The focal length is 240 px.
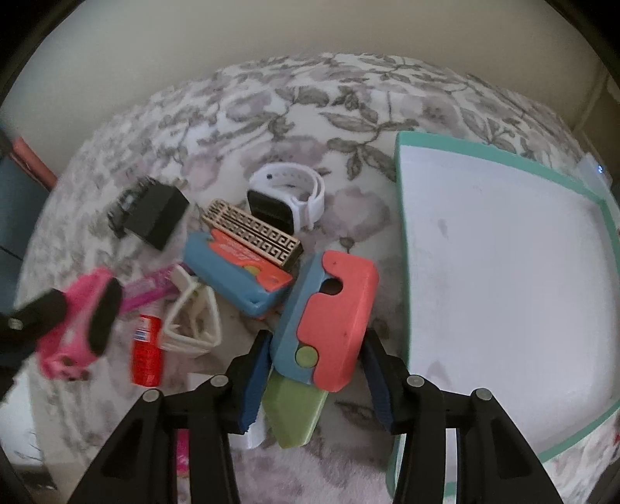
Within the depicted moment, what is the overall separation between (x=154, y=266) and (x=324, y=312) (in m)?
0.156

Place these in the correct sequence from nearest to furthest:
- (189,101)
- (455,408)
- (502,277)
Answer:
(455,408)
(502,277)
(189,101)

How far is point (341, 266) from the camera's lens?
0.391 ft

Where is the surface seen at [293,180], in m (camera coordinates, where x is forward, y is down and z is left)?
(0.171, -0.071, 0.015)

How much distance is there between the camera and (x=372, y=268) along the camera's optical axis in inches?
4.60

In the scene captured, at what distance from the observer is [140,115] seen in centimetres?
31.1

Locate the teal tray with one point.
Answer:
[403,217]

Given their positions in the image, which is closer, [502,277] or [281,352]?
[281,352]

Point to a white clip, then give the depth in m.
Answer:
(192, 322), 0.149 m

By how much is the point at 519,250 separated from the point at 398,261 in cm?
10.3

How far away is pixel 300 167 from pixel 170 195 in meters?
0.108

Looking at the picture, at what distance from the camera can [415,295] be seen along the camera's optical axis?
133 millimetres

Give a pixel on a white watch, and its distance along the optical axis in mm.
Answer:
(287, 194), 135 mm

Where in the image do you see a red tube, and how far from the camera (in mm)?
[146, 349], 129 mm

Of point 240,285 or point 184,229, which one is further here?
point 184,229

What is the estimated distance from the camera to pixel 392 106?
19.1 cm

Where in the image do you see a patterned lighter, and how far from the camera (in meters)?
(252,233), 0.149 meters

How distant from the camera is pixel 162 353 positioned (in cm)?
14.0

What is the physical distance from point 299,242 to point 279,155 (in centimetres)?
9.7

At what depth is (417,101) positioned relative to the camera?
18.4 centimetres

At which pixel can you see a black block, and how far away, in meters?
(157,217), 0.156 meters

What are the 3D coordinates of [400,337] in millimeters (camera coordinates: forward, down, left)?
(129, 38, -50)

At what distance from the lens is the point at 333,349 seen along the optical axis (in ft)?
0.330
